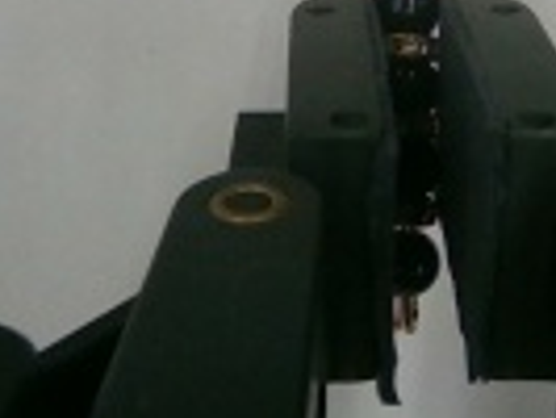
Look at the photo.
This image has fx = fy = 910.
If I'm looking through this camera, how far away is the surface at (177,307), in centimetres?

approximately 6.7 centimeters

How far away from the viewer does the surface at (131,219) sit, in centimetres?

approximately 14.6 centimeters

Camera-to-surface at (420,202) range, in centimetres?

approximately 11.3 centimeters

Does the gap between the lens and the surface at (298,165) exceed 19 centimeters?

no

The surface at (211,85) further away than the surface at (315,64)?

yes

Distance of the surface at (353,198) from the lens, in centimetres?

approximately 8.4 centimeters

